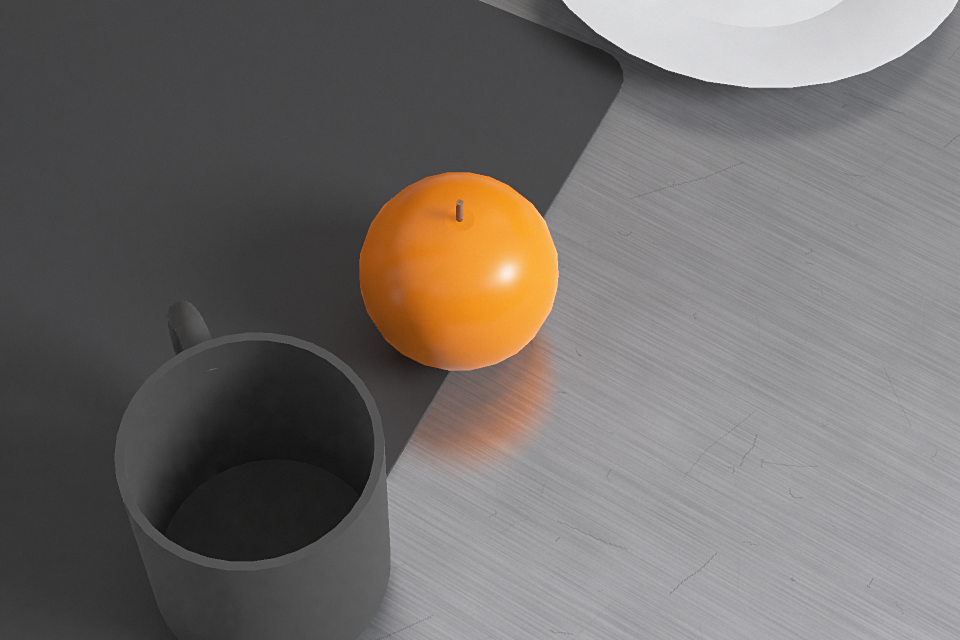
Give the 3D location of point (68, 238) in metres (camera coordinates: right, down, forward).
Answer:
(-0.160, -0.032, 0.715)

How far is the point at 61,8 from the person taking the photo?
777 mm

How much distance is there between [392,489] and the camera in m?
0.66

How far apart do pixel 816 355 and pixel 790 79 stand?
121mm

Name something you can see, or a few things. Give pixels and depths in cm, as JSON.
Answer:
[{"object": "mug", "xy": [256, 487], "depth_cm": 65.5}]

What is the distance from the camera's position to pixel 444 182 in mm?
656

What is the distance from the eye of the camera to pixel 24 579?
639mm

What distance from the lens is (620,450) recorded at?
0.67 m

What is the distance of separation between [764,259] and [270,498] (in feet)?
0.71

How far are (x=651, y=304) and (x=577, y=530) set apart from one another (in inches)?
3.97

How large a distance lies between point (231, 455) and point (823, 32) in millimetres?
308

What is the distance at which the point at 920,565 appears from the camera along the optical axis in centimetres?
65.1

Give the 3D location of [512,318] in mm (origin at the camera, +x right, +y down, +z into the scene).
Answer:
(11, -1, 645)

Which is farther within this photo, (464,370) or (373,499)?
(464,370)

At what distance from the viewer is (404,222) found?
0.65 m

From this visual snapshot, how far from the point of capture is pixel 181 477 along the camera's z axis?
0.64 metres

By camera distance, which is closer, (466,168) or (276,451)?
(276,451)

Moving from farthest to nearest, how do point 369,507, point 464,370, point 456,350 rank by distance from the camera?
point 464,370, point 456,350, point 369,507
